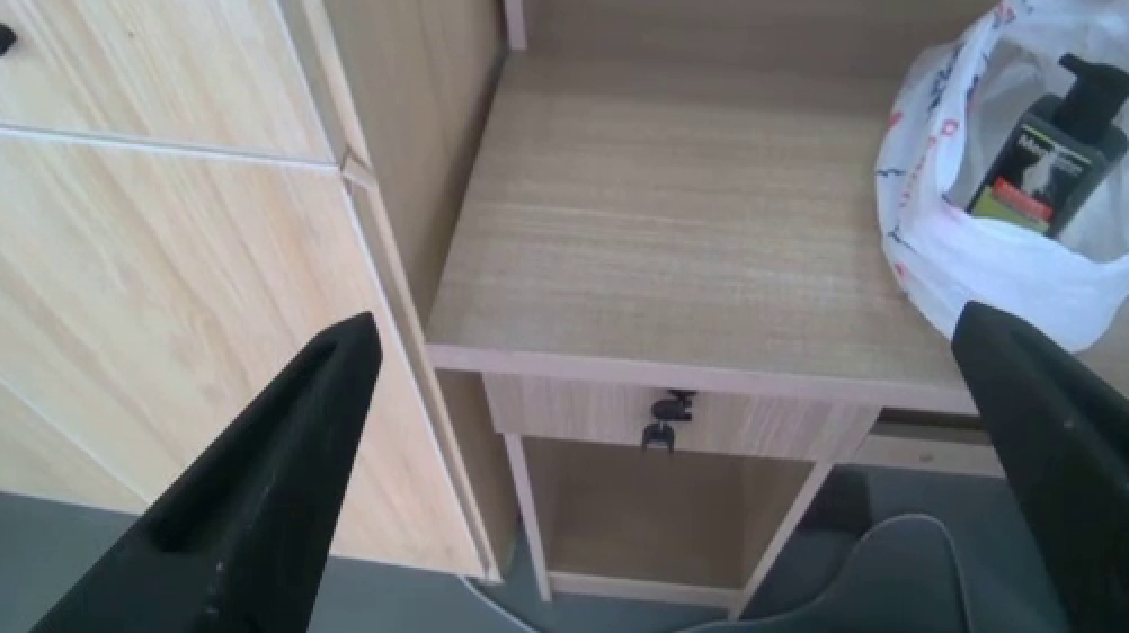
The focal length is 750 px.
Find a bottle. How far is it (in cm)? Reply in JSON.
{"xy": [1062, 149], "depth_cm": 45.4}
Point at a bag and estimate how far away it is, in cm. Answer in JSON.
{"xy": [963, 260], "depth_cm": 42.4}
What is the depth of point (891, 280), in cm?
50.2
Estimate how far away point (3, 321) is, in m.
0.617
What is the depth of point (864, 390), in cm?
46.3
